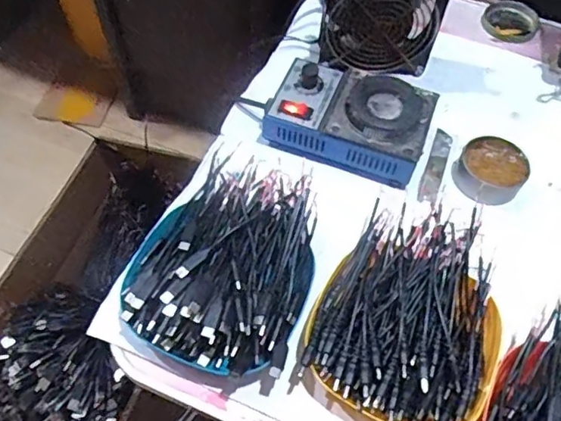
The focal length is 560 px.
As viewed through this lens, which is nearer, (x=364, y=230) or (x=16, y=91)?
(x=364, y=230)

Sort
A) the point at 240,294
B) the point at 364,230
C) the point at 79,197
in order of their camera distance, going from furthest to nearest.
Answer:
the point at 79,197
the point at 364,230
the point at 240,294

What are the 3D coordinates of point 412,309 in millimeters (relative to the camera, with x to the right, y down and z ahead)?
(99, 74, 415)

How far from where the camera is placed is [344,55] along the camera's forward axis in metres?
0.599

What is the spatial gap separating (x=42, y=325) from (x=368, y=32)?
536mm

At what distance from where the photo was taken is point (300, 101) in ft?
1.764

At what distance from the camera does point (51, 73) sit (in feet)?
4.489

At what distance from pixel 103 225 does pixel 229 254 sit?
1.860ft

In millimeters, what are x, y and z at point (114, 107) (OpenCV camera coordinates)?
(-377, -235, 1267)

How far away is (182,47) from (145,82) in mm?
112

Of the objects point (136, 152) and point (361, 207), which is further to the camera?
point (136, 152)

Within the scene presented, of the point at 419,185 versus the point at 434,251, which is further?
the point at 419,185

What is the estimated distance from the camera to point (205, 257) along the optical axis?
1.399ft

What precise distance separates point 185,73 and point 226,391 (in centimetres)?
97.9

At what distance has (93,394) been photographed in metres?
0.701

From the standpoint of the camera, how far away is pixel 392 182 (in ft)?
1.730

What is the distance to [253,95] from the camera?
60.9 centimetres

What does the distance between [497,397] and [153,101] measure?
106.1 centimetres

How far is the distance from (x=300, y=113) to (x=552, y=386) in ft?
1.008

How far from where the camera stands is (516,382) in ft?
1.304

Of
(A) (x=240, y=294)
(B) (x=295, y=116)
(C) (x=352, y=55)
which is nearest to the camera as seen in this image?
(A) (x=240, y=294)

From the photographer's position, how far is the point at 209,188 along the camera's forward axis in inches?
18.93

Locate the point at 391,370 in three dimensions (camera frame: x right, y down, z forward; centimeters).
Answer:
(7.8, 11.2, 39.1)
